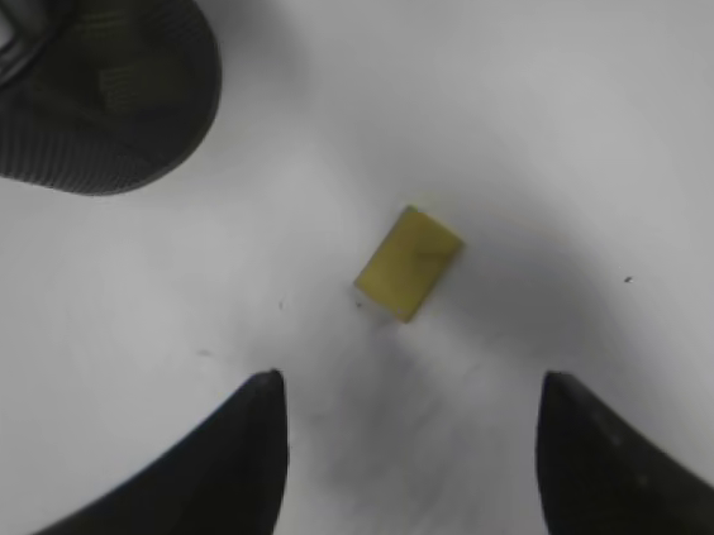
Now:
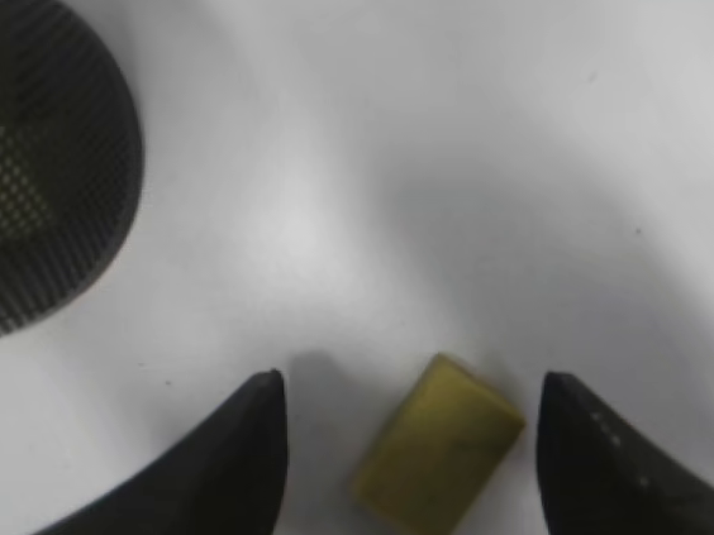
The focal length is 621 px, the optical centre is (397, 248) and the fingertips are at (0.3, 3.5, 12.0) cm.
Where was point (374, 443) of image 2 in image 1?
[367, 263]
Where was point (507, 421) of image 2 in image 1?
[450, 240]
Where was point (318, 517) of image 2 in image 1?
[332, 314]
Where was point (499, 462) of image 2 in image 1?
[446, 268]
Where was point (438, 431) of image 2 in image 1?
[407, 247]
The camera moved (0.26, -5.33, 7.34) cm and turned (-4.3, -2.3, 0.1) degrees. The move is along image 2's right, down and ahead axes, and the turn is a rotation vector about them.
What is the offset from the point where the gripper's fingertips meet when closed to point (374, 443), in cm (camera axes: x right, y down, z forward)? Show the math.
In image 1: (367, 263)
Lens distortion: small
Corrected for the turn = (367, 263) rotated by (4.3, 2.3, -0.1) degrees = (392, 216)
Parallax in y = 216 - 443 = -227 px
Pixels from centre = 216 - 248 = -32 px
Depth = (focal length * move down - pixels from centre * move ahead) / parallax = (621 * (-5.33) - (-32) * 7.34) / (-227) = (-3309.93 - (-234.88)) / (-227) = -3075.05 / (-227) = 13.5 cm
Right of the camera = (x - centre x) * depth / focal length = (374 - 397) * 13.5 / 621 = -0.5 cm
Down from the camera = (y - centre y) * depth / focal length = (443 - 248) * 13.5 / 621 = 4.2 cm
From the fingertips = (right, down, depth) - fingertips = (-0.5, 4.2, 13.5) - (0.3, 3.5, 12.0) = (-0.8, 0.7, 1.5) cm
Between the fingers? maybe
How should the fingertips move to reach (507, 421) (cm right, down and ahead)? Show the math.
In image 1: (450, 240)
Lens distortion: small
Corrected for the turn = (450, 240) rotated by (4.3, 2.3, -0.1) degrees = (475, 193)
Parallax in y = 193 - 421 = -228 px
Pixels from centre = 193 - 248 = -55 px
Depth = (focal length * move down - pixels from centre * move ahead) / parallax = (621 * (-5.33) - (-55) * 7.34) / (-228) = (-3309.93 - (-403.7)) / (-228) = -2906.23 / (-228) = 12.7 cm
Right of the camera = (x - centre x) * depth / focal length = (507 - 397) * 12.7 / 621 = 2.2 cm
Down from the camera = (y - centre y) * depth / focal length = (421 - 248) * 12.7 / 621 = 3.5 cm
From the fingertips = (right, down, depth) - fingertips = (2.2, 3.5, 12.7) - (0.3, 3.5, 12.0) = (1.9, 0.0, 0.7) cm
Between the fingers? maybe
